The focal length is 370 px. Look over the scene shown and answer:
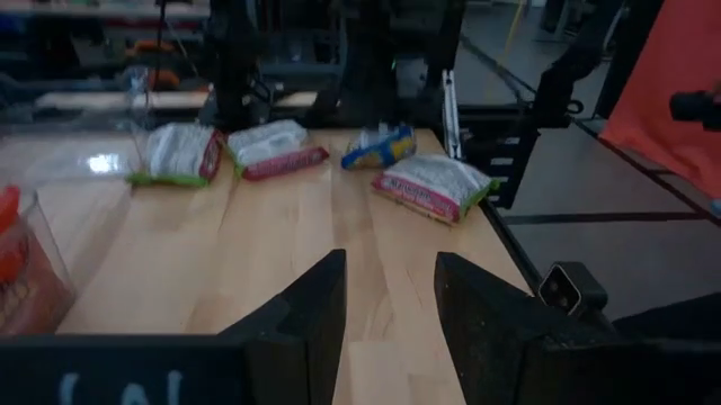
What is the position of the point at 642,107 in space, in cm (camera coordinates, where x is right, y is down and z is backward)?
(205.7, -72.5, -265.2)

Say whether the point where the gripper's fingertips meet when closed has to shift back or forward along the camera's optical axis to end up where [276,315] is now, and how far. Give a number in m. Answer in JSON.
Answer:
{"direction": "back", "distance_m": 0.044}

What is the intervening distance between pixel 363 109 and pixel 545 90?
40.8 centimetres

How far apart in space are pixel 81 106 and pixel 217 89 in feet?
0.95

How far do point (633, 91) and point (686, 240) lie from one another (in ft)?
4.50

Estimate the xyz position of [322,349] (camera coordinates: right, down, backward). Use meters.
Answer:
(-0.008, 0.028, -0.070)

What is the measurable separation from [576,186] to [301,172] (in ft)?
7.22

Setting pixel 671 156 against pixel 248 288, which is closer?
pixel 248 288

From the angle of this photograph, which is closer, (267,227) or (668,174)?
(267,227)

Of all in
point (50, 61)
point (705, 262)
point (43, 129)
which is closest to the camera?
point (43, 129)

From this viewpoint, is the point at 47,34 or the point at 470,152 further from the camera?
the point at 47,34

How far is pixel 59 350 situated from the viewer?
3.4cm

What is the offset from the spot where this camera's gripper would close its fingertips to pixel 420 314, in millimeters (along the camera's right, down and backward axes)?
(46, 87, -245)

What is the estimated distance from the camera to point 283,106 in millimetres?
703

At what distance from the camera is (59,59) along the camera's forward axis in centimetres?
241.3

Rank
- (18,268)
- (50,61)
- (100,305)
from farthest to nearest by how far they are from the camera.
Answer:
(50,61), (100,305), (18,268)

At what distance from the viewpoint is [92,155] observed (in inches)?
21.91

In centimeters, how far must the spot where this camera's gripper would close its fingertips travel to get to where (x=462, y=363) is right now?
3.3

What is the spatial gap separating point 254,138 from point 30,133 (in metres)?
0.40

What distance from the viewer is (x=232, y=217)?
0.46m

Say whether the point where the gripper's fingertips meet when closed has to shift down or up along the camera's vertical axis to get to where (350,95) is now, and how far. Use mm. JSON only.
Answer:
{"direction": "up", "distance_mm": 169}

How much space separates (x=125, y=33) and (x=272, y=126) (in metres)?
2.78

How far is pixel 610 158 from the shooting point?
2.58m

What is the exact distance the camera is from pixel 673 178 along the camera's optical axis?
7.814ft

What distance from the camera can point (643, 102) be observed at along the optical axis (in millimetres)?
2635

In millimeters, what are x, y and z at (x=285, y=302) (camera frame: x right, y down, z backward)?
(-15, 19, -72)

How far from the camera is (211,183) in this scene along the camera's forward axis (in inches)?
20.18
